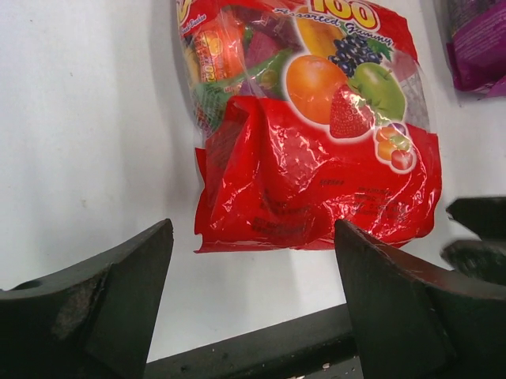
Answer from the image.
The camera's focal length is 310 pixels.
Input: left or right of the jaws: the purple bag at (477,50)
Tell me briefly.
Output: My answer: right.
Input: By how much should the gripper move forward to bring its tips level with the purple bag? No need to be exact. Tell me briefly.
Output: 0.17 m or so.
